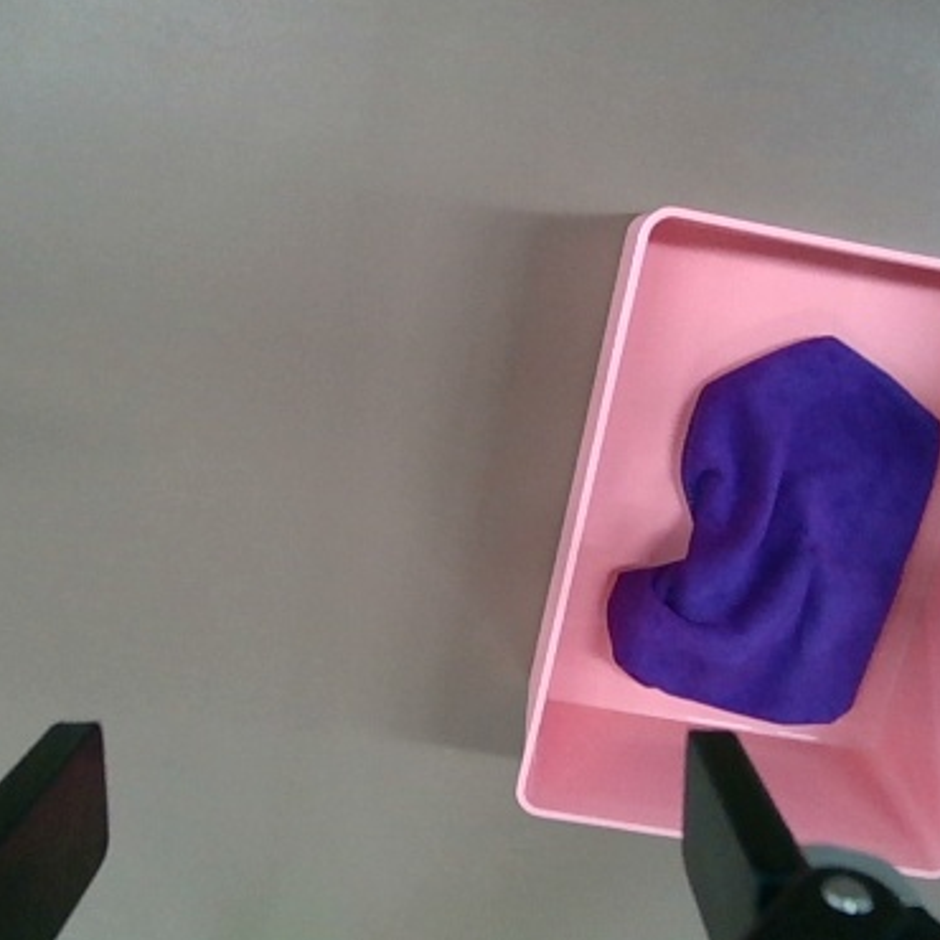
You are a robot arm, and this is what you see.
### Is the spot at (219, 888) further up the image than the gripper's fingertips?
No.

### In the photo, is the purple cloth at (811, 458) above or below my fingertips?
Above.

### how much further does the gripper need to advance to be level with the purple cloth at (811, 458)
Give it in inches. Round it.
~15 inches.

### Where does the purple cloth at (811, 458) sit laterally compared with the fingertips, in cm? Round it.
21 centimeters to the right.

